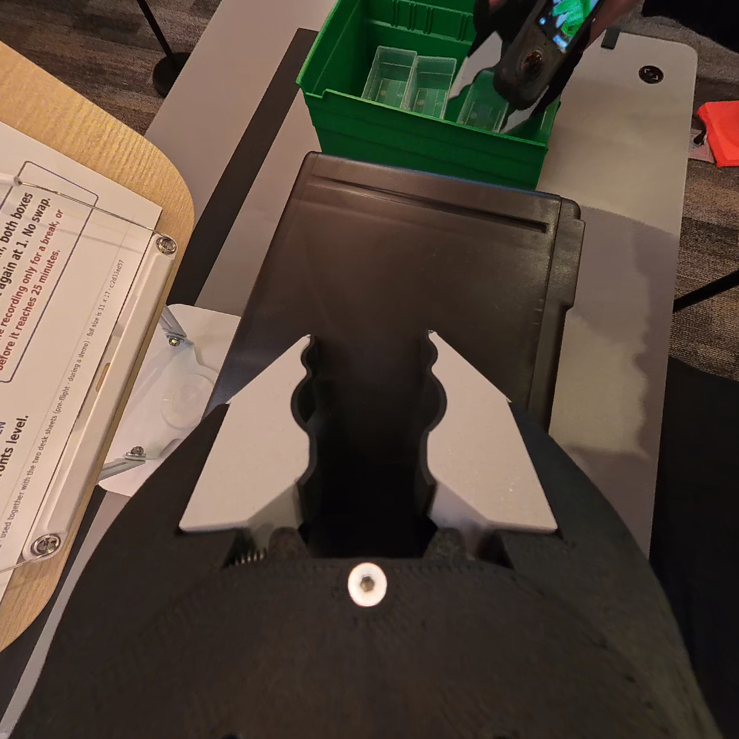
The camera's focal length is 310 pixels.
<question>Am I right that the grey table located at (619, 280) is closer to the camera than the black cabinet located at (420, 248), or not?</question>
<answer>no</answer>
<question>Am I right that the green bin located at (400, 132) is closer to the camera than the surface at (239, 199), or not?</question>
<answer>yes</answer>
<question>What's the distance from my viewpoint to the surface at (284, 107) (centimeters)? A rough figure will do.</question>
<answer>47 centimeters</answer>
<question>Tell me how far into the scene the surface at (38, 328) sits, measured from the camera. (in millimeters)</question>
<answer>181 millimeters</answer>
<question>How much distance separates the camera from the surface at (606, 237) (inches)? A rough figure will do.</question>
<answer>16 inches</answer>
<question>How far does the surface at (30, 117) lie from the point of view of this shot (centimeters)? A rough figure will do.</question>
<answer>18 centimeters</answer>
